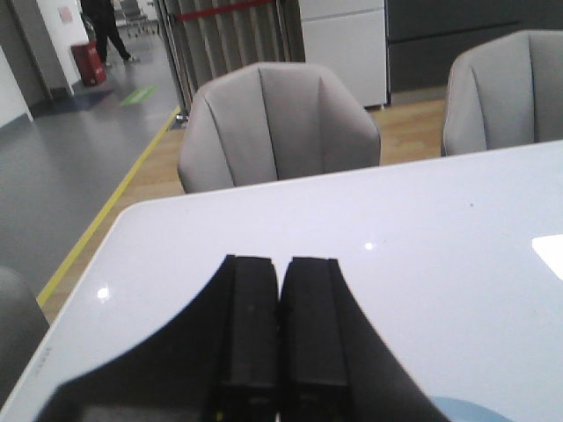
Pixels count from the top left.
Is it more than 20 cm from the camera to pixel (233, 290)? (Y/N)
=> N
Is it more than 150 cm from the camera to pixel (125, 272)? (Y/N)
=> N
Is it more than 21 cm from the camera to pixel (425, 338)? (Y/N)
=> Y
